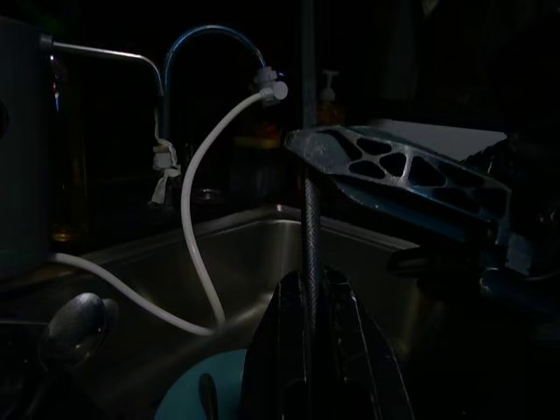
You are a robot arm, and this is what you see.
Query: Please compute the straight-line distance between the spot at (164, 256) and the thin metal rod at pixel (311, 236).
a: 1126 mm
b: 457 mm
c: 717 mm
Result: b: 457 mm
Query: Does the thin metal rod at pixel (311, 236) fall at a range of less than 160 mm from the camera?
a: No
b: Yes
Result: b: Yes
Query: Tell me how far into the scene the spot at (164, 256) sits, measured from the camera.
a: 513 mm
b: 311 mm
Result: a: 513 mm
